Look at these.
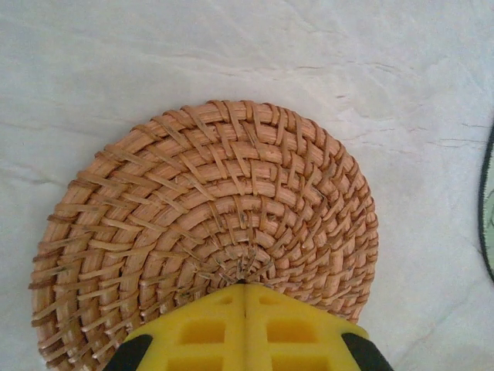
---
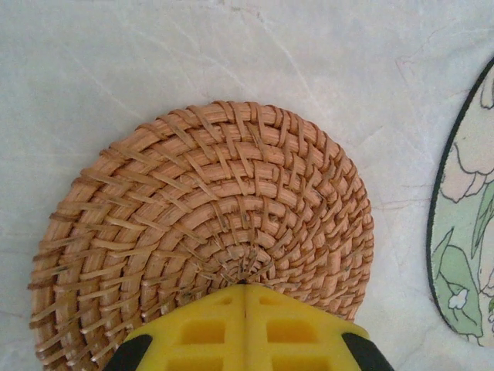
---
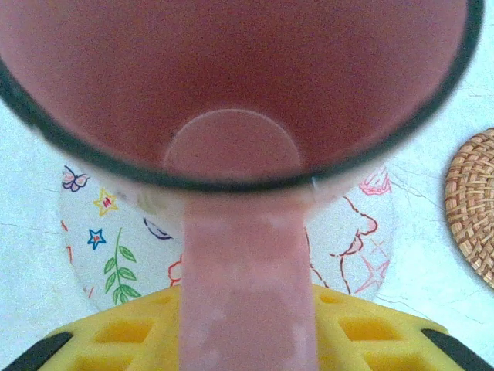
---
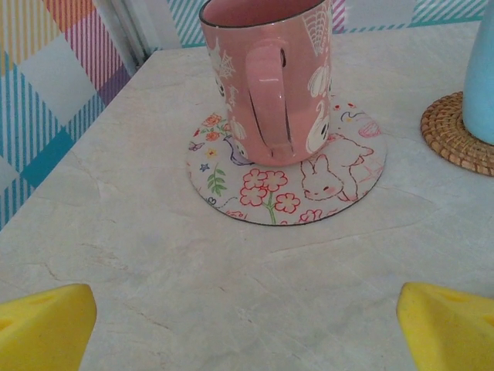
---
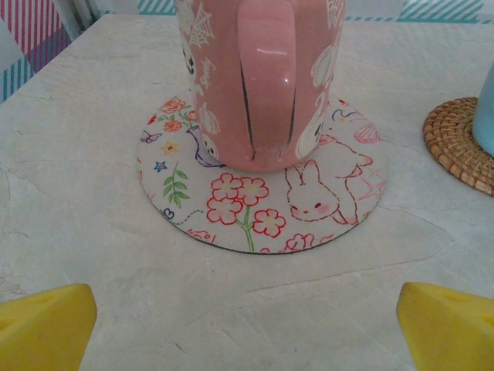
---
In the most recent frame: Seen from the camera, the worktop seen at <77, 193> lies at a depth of 19.9 cm.
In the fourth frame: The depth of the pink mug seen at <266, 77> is 15.2 cm.
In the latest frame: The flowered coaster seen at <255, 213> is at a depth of 18.0 cm.
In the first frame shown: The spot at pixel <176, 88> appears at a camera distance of 7.8 cm.
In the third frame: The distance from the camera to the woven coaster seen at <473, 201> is 16.2 cm.
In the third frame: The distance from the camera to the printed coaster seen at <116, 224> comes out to 15.3 cm.
